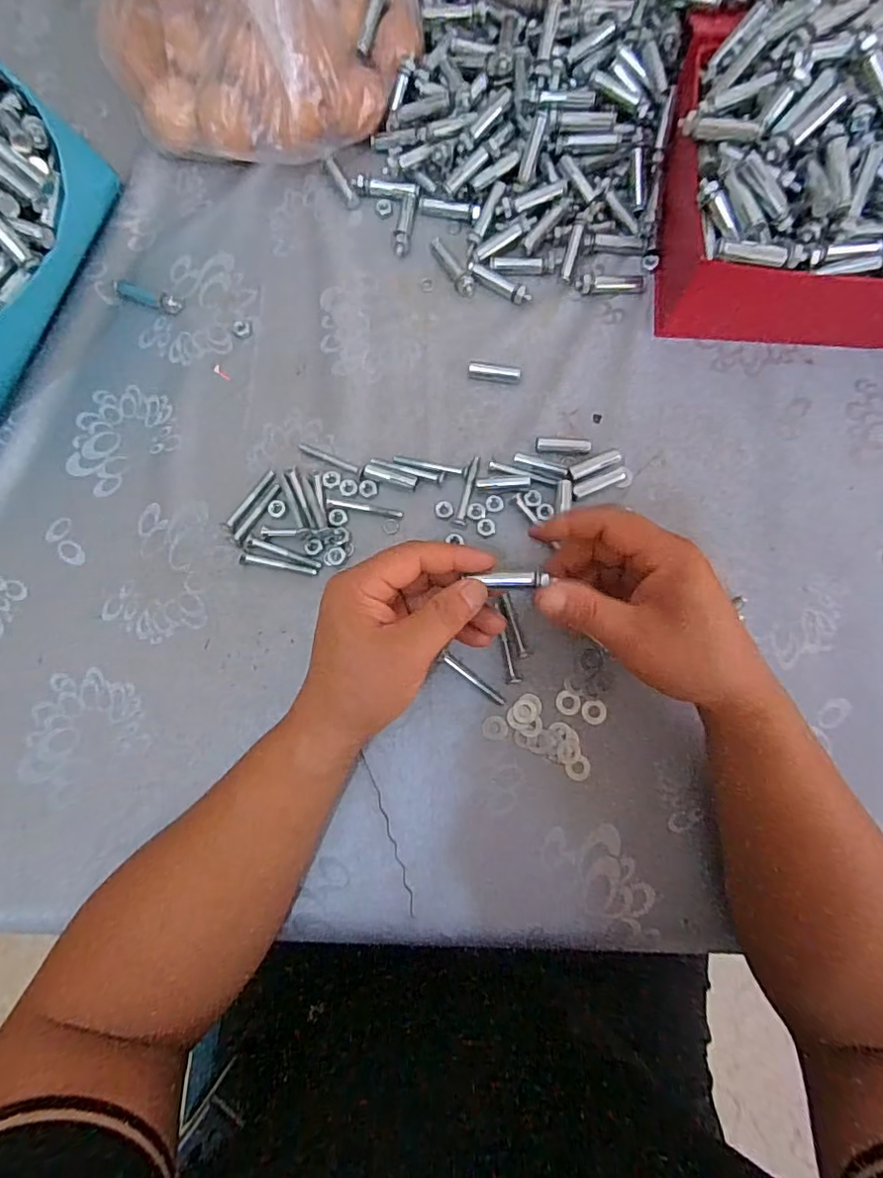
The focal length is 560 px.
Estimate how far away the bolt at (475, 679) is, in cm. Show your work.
Opposite edges: (441, 654), (504, 704)
Real size: about 5.5 cm
Size in the image = sqrt((504 - 441)^2 + (704 - 654)^2) = 80 px
Distance from the camera = focal length * real size / size in the image = 560 * 5.5 / 80 = 38.5 cm
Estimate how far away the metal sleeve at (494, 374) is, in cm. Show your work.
Opposite edges: (467, 369), (521, 377)
Real size: about 4.1 cm
Size in the image = sqrt((521 - 467)^2 + (377 - 369)^2) = 55 px
Distance from the camera = focal length * real size / size in the image = 560 * 4.1 / 55 = 41.7 cm
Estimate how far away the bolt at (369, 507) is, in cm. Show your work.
Opposite edges: (326, 502), (403, 513)
Real size: about 5.6 cm
Size in the image = sqrt((403 - 326)^2 + (513 - 502)^2) = 78 px
Distance from the camera = focal length * real size / size in the image = 560 * 5.6 / 78 = 40.2 cm
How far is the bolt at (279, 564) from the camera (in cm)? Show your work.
Opposite edges: (239, 557), (319, 571)
Real size: about 5.7 cm
Size in the image = sqrt((319 - 239)^2 + (571 - 557)^2) = 81 px
Distance from the camera = focal length * real size / size in the image = 560 * 5.7 / 81 = 39.4 cm
